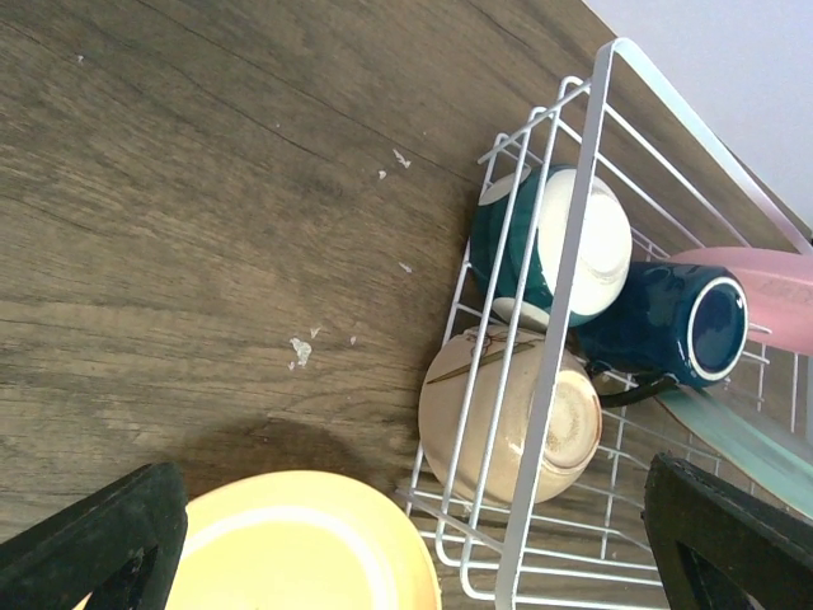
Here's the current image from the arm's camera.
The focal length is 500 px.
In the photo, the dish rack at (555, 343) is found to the right of the gripper.
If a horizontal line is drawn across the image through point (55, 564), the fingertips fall above it.
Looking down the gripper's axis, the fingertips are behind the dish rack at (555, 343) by 125 millimeters.
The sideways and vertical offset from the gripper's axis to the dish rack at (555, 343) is 64 millimeters right and 37 millimeters down.
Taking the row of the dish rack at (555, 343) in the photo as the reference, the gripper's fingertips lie below it.
